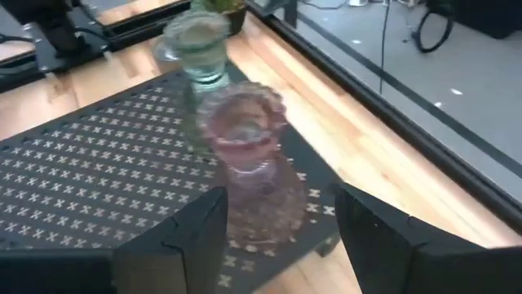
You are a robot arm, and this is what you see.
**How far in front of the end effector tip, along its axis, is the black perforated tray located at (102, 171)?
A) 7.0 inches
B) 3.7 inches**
B)

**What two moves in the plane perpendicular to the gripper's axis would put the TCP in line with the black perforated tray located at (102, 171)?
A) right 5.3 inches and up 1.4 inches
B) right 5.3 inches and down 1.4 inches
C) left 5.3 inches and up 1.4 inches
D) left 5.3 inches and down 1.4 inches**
D)

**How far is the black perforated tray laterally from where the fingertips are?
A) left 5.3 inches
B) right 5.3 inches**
A)

